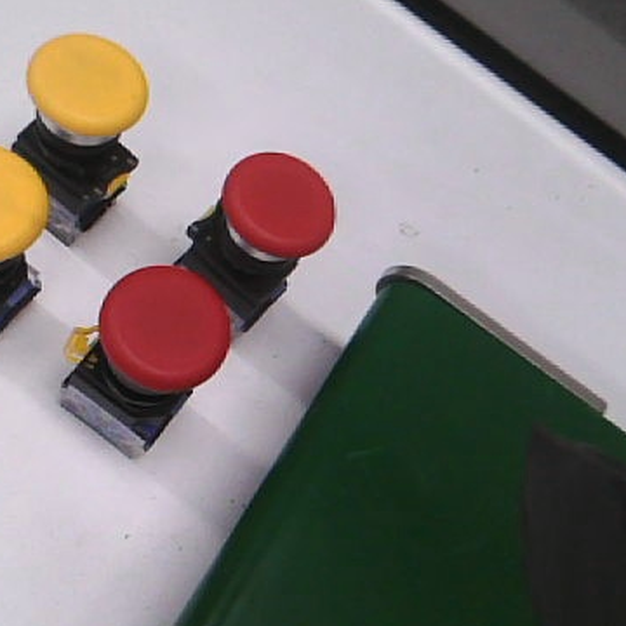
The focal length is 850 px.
the yellow button @ (89,84) breadth: 0.037 m
camera depth of the yellow button @ (89,84): 0.267 m
